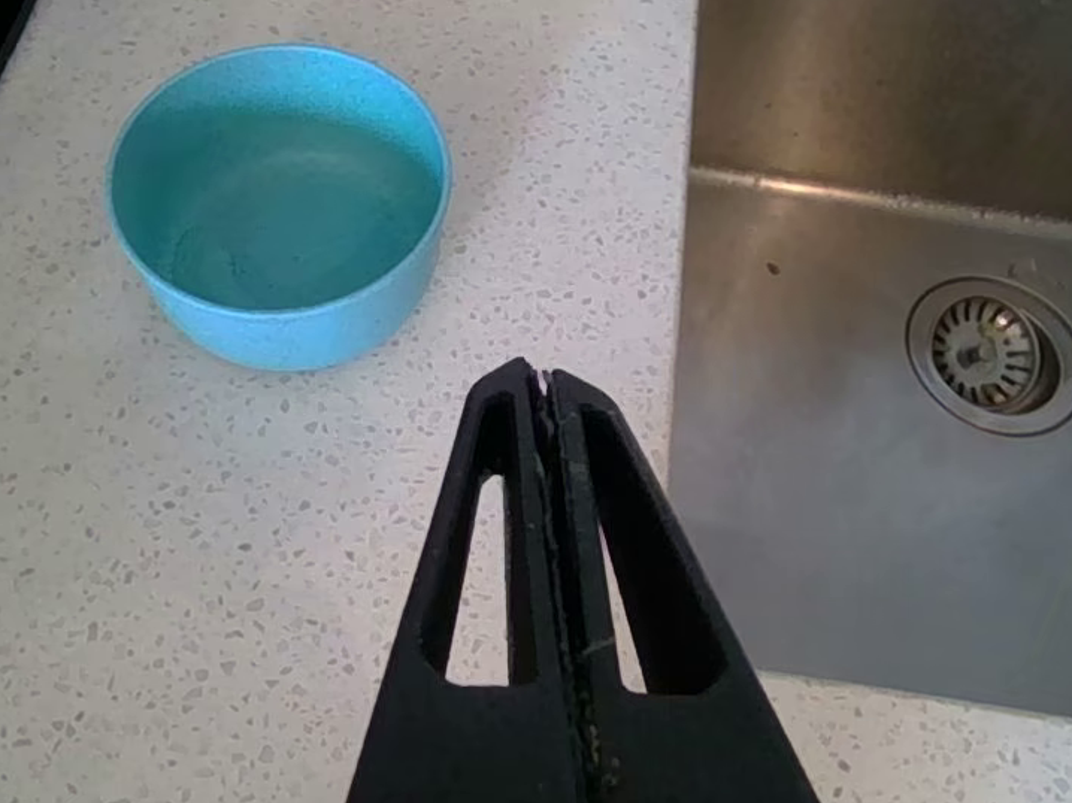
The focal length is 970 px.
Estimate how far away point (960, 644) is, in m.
0.413
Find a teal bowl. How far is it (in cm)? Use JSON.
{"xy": [276, 166], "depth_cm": 34.9}
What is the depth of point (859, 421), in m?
0.462
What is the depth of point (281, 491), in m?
0.310
